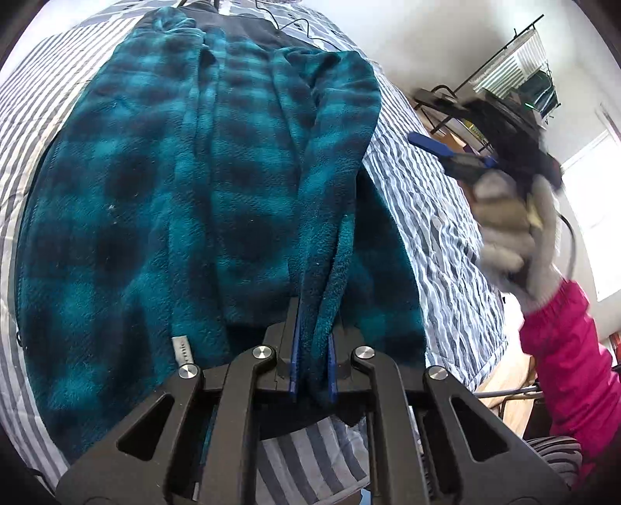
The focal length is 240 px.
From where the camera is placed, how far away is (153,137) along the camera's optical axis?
5.31 inches

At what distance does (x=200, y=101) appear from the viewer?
176mm

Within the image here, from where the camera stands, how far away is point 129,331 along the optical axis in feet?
0.287

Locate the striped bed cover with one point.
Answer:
(47, 101)

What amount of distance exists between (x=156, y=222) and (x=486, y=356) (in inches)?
17.00

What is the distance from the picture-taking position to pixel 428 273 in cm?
26.7

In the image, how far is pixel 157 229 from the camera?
0.114m

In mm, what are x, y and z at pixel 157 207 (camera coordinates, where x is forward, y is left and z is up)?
(119, 91, 23)

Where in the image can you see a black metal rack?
(496, 55)

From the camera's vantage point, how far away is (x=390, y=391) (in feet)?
0.197

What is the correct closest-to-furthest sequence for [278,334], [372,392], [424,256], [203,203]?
[372,392]
[278,334]
[203,203]
[424,256]

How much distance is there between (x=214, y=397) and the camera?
6.4 cm

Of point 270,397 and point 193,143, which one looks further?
point 193,143

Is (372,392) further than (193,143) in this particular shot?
No

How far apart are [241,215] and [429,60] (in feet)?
7.719

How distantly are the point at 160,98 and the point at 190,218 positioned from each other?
0.136 metres

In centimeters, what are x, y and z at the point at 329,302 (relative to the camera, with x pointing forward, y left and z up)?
(11.3, -0.9, -2.6)

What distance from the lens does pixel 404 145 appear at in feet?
1.247

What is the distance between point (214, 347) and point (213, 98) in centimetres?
21.7
